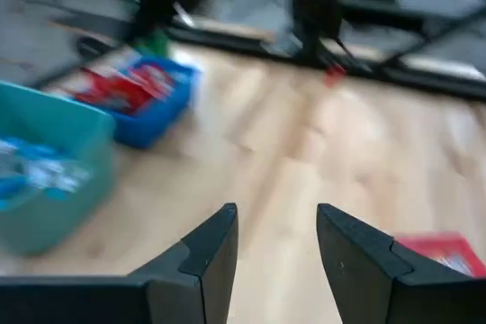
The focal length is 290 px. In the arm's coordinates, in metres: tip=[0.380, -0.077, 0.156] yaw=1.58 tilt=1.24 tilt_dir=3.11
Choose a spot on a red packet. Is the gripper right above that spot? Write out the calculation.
Red packet: at (444, 247)
Going straight down, the gripper lands: below the image
Gap right in the image ~ 0.192 m
Gap up in the image ~ 0.095 m
Image right, in the arm's axes = (cos(yaw), sin(yaw)) = (cos(1.58), sin(1.58)) = (-0.009, 1.000)
Image up, in the arm's axes = (-sin(yaw), cos(yaw)) = (-1.000, -0.009)
Move = gap right * image right + gap up * image up = 0.192 * (-0.009, 1.000) + 0.095 * (-1.000, -0.009) = (-0.097, 0.191) m
Target = tip + move = (0.380, -0.077) + (-0.097, 0.191) = (0.283, 0.114) m
Distance to move = sqrt((-0.097)**2 + 0.191**2) = 0.214 m
Lined up (within 0.02 m)? 0.214 >= 0.02, so no
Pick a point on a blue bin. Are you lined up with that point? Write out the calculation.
Blue bin: at (8, 111)
Going straight down, the gripper lands: below the image
Gap right in the image ~ -0.287 m
Gap up in the image ~ 0.230 m
Image right, in the arm's axes = (cos(yaw), sin(yaw)) = (cos(1.58), sin(1.58)) = (-0.009, 1.000)
Image up, in the arm's axes = (-sin(yaw), cos(yaw)) = (-1.000, -0.009)
Move = gap right * image right + gap up * image up = -0.287 * (-0.009, 1.000) + 0.230 * (-1.000, -0.009) = (-0.227, -0.289) m
Target = tip + move = (0.380, -0.077) + (-0.227, -0.289) = (0.153, -0.366) m
Distance to move = sqrt((-0.227)**2 + (-0.289)**2) = 0.367 m
Lined up (within 0.02 m)? 0.367 >= 0.02, so no
